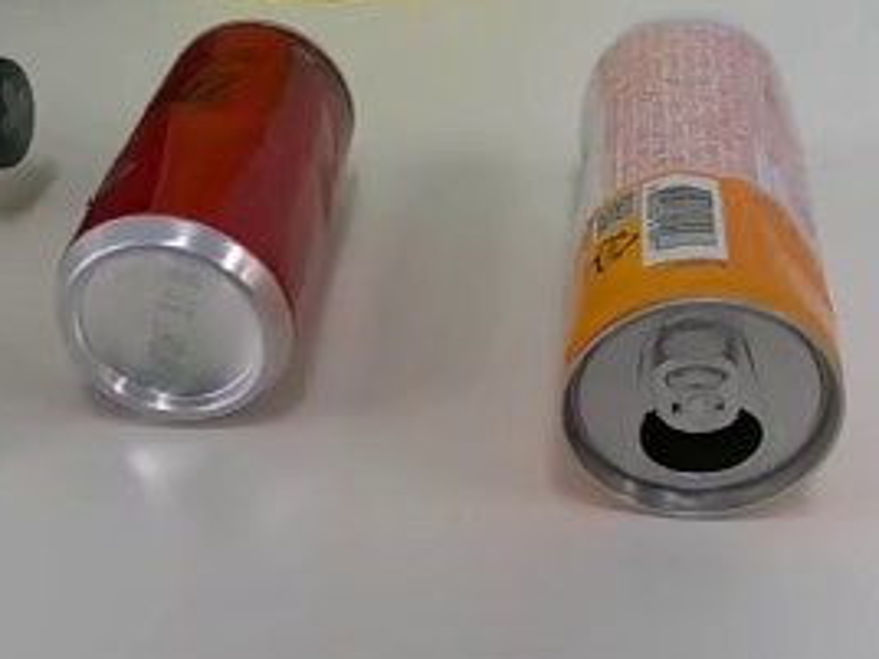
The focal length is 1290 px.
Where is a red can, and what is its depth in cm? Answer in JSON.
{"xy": [208, 214], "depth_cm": 25.9}
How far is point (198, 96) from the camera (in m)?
0.298
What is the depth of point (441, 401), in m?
0.291
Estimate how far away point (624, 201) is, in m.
0.259
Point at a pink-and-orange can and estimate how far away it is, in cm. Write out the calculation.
Position in the image: (693, 273)
Edges: (572, 268), (821, 268)
Span in pixels = 821 − 572 = 249 px
Actual span ≈ 4.7 cm
Distance from the camera = focal length × actual span / span in pixels = 1290 × 4.7 / 249 = 24.3 cm
